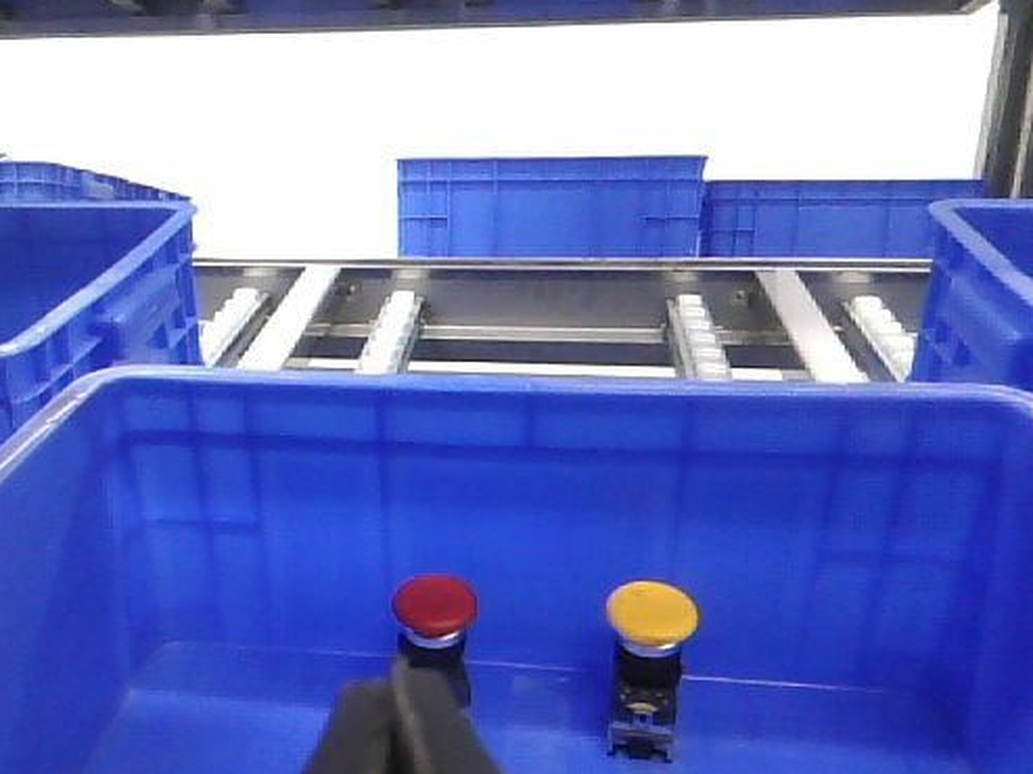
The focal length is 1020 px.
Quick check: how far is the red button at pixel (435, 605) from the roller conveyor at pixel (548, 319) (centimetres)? 54.4 centimetres
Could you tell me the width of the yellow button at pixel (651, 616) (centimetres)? 3.6 centimetres
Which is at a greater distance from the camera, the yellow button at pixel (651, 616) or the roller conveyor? The roller conveyor
